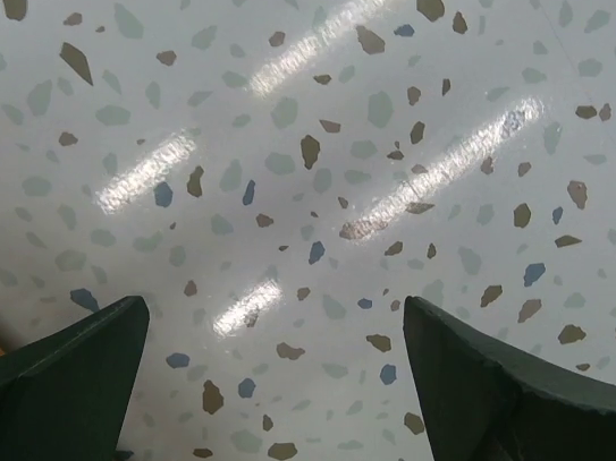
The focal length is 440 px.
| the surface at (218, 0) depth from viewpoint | 25 cm. |
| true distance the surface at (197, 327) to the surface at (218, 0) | 20 cm. |
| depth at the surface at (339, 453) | 32 cm. |
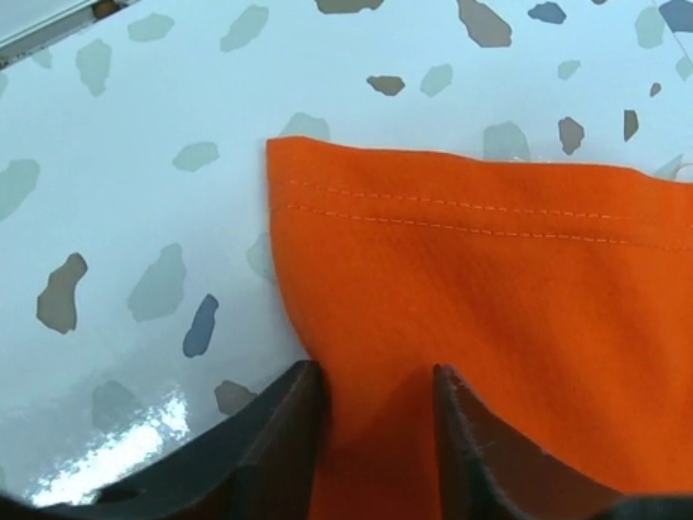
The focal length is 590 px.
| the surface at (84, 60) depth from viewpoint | 16 cm. |
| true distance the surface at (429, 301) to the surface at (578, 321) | 4 cm. |
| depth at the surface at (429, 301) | 15 cm. |
